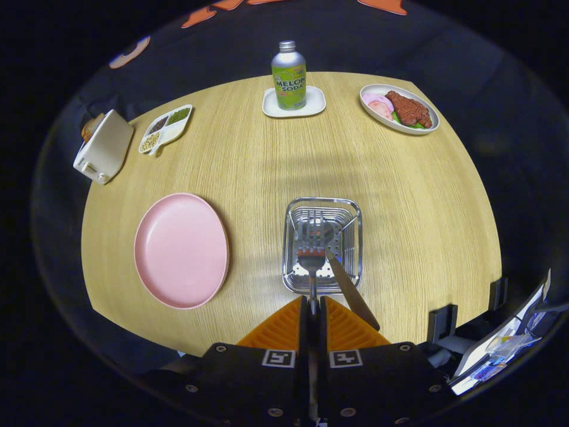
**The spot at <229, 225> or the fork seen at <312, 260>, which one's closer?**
fork seen at <312, 260>

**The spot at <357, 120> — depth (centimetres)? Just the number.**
33.6

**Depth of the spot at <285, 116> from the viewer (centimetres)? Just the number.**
34.8

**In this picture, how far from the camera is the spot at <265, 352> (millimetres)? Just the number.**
64

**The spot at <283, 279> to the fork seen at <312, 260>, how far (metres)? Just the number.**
0.117

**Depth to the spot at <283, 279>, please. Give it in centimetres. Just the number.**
26.1

